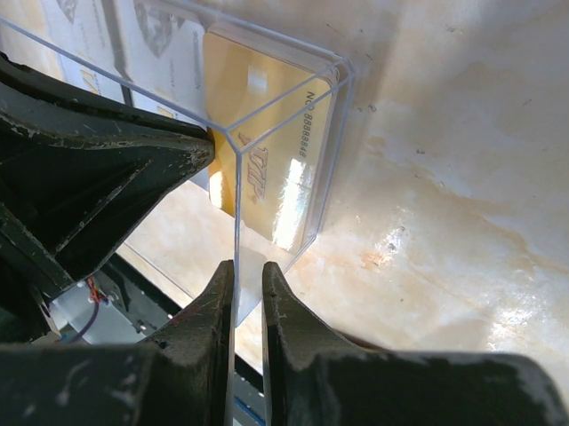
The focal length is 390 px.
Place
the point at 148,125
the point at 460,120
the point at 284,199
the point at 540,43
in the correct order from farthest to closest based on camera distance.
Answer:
the point at 284,199
the point at 148,125
the point at 460,120
the point at 540,43

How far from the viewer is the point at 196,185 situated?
229 mm

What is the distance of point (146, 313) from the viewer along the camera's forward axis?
44.9 cm

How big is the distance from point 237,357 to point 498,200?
302 millimetres

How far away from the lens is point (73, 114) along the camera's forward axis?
0.359ft

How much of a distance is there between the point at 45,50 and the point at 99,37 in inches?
3.61

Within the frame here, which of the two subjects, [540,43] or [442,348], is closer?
[540,43]

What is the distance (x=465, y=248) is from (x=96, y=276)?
45.4 centimetres

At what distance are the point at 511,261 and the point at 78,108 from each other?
15.3 cm

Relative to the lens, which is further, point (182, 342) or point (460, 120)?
point (460, 120)

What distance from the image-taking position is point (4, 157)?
0.09m

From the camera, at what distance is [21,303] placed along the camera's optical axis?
0.11 metres

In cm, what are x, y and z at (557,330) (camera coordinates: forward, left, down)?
(14.0, -9.6, 4.2)

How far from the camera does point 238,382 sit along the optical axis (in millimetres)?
388

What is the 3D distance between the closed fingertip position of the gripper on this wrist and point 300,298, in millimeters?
91

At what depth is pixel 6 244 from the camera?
10.0 cm

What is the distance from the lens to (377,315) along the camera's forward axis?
0.20m

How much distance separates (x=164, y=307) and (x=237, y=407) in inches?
5.49

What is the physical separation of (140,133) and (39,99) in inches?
1.33

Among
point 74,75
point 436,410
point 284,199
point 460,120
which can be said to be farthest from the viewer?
point 74,75

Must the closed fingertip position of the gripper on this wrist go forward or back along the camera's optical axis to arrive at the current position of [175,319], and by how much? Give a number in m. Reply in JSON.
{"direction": "back", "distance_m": 0.059}

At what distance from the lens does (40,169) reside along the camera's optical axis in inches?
4.18

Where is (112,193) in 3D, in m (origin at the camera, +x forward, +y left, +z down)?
(0.132, 0.061, -0.007)

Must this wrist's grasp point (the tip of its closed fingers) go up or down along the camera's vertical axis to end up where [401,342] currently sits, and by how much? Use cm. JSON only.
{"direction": "down", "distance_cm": 4.4}

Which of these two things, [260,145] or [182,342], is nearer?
[182,342]

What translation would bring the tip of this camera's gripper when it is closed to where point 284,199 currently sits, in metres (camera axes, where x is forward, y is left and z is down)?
(0.013, -0.013, -0.027)

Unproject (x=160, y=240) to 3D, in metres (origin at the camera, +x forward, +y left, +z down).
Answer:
(0.315, 0.104, 0.023)
